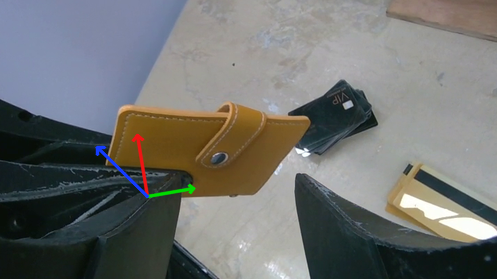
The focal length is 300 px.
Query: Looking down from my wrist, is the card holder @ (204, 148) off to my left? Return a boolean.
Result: true
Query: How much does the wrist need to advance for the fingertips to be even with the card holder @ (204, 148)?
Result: Something like 0.6 inches.
